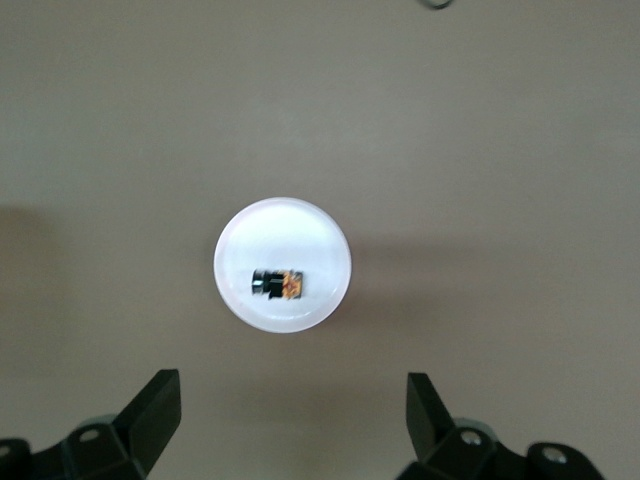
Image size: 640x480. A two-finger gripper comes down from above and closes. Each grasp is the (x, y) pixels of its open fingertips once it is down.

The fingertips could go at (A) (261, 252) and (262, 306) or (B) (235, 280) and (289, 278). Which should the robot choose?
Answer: A

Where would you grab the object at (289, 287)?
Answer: [[278, 303], [279, 262]]

